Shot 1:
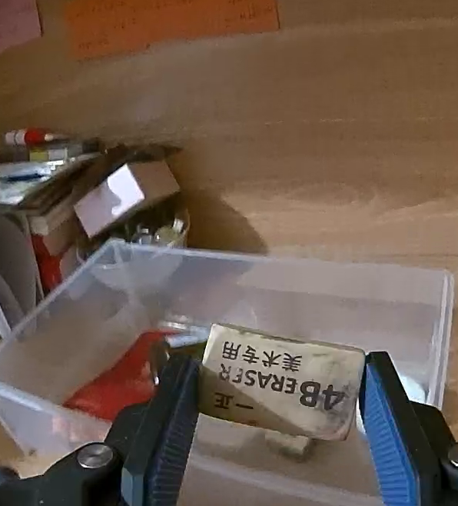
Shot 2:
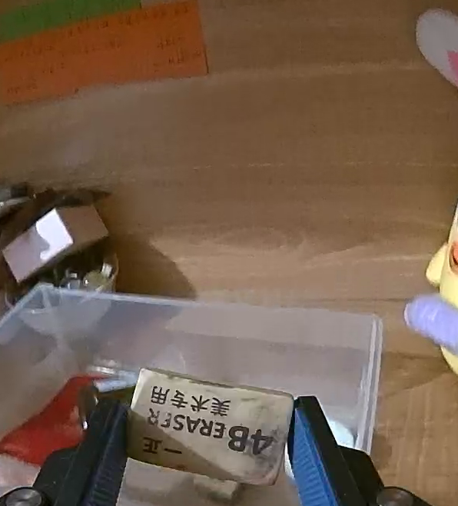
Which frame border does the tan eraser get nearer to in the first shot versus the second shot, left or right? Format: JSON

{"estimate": "right"}

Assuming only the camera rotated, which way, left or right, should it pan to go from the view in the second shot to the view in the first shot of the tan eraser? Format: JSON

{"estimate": "left"}

